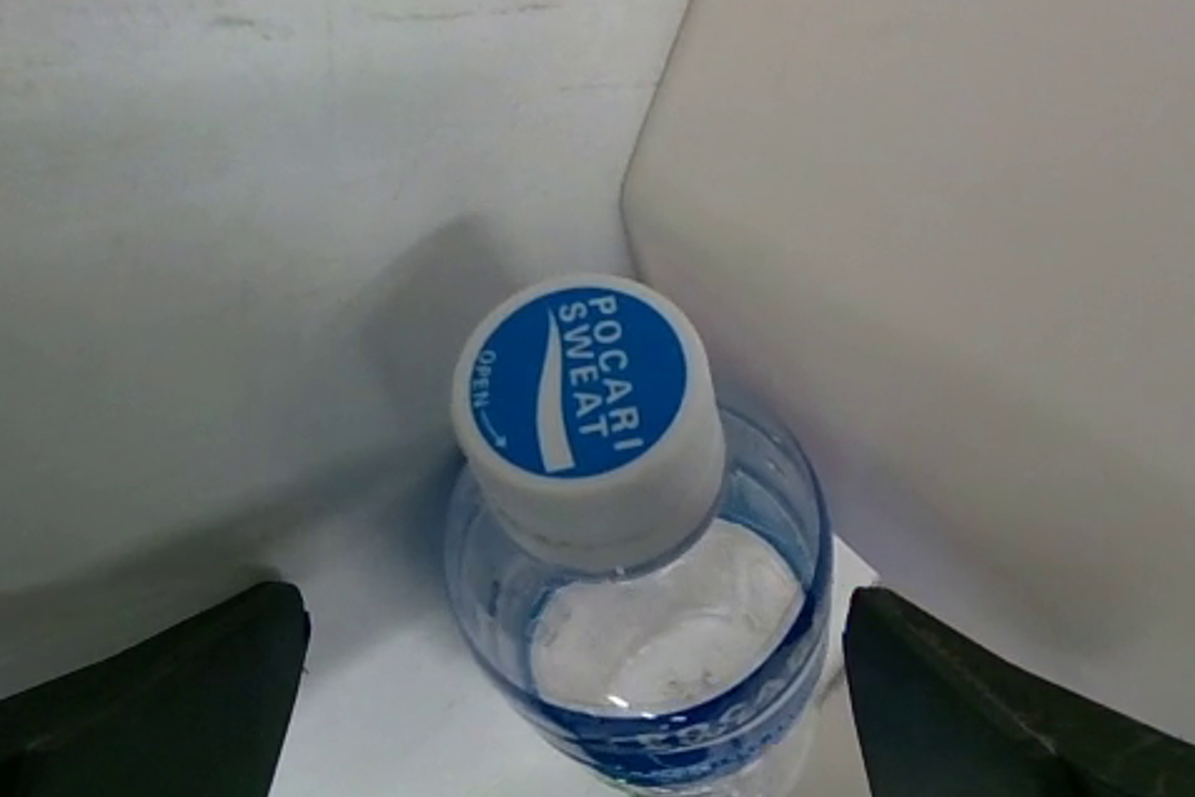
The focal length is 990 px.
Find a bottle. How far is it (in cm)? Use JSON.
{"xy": [640, 540], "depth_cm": 11.7}
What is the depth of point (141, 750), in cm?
10.2
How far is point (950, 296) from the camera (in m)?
0.118
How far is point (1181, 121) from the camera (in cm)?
9.8
